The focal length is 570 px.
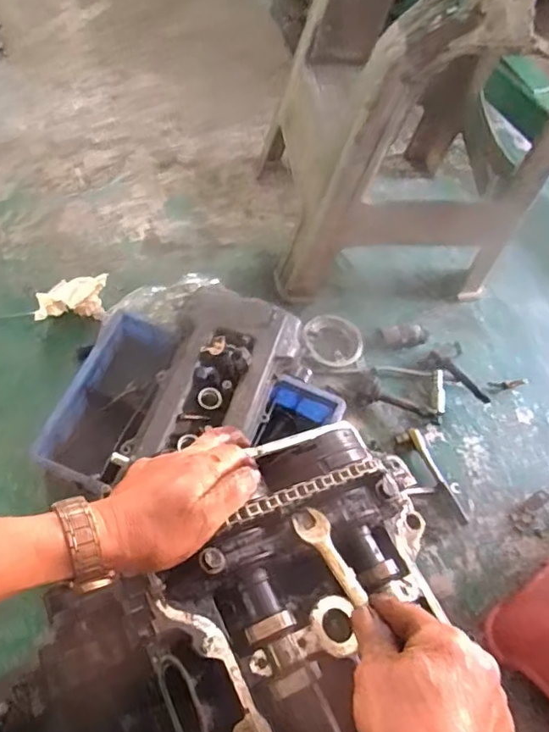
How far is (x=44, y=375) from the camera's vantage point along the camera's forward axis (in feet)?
3.236

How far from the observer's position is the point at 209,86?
1.534 m

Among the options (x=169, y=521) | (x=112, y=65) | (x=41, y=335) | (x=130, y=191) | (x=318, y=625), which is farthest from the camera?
(x=112, y=65)

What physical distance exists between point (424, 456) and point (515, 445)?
17.5 centimetres

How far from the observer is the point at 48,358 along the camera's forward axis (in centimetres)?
101.1

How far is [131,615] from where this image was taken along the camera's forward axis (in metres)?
0.409

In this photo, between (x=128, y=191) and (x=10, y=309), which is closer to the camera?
(x=10, y=309)

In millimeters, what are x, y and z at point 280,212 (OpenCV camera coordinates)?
(6, -335, 1312)

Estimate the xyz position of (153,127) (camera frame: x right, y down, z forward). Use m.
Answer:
(-0.303, -0.579, 1.430)

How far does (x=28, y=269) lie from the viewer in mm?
1163

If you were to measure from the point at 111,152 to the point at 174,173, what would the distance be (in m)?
0.157

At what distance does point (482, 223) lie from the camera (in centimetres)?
113.0

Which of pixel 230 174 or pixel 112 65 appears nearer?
pixel 230 174

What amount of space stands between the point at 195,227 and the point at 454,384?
641 mm

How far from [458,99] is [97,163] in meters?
0.813

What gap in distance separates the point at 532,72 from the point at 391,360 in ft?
2.929

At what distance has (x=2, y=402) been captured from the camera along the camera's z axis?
95.0 centimetres

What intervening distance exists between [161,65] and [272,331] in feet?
3.336

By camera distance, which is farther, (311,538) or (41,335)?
(41,335)

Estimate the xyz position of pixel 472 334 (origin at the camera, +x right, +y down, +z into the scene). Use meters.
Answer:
(0.391, -0.058, 1.225)

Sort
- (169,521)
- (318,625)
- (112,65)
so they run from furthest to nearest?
(112,65) > (318,625) > (169,521)

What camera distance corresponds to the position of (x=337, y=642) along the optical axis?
0.389m

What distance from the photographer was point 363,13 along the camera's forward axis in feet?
3.582
